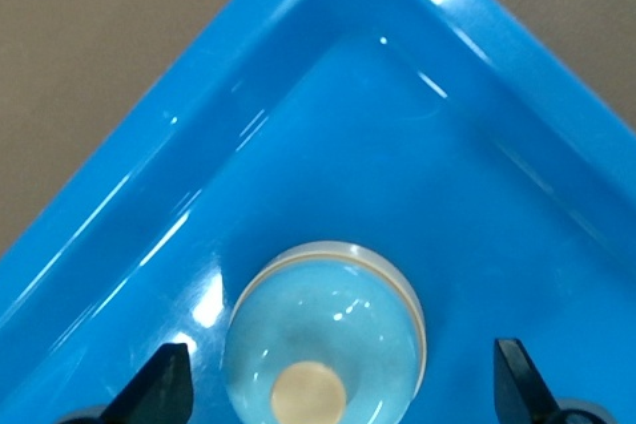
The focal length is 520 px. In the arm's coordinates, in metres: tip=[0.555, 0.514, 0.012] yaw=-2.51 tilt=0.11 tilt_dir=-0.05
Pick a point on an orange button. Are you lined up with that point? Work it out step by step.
Orange button: pixel (308, 399)
Spot straight below the gripper: (341, 350)
Gap right in the picture ≈ -0.004 m
Gap up in the picture ≈ -0.001 m
Picture right, in the arm's axes = (cos(yaw), sin(yaw)) = (cos(-2.51), sin(-2.51)) = (-0.807, -0.590)
Picture up, in the arm's axes = (-sin(yaw), cos(yaw)) = (0.590, -0.807)
Move = gap right × picture right + gap up × picture up = -0.004 × (-0.807, -0.590) + (-0.001) × (0.590, -0.807) = (0.003, 0.003) m
Target = tip + move = (0.555, 0.514) + (0.003, 0.003) = (0.558, 0.517) m
Length of the move = √(0.003² + 0.003²) = 0.004 m
Lined up (within 0.02 m)? 0.004 < 0.02, so yes
